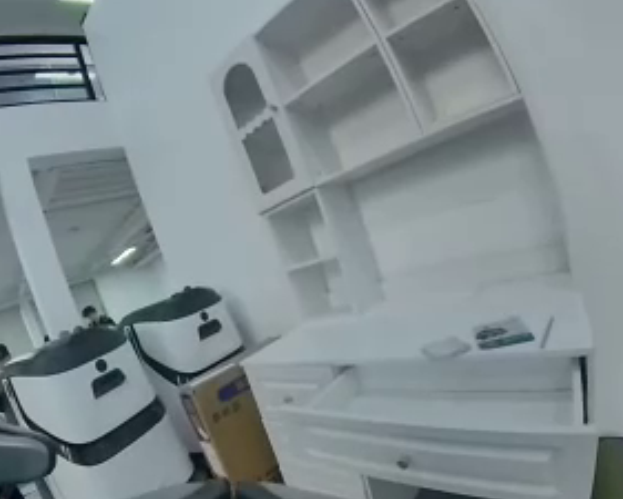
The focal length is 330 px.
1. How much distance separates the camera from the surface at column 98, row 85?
about 2.48 meters
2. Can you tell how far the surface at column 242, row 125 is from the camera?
about 1.35 meters
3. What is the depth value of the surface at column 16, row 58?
about 2.08 meters
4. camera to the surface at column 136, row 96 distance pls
about 2.15 meters
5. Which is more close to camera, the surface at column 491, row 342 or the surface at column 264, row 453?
the surface at column 491, row 342
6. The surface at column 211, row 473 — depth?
about 1.31 meters
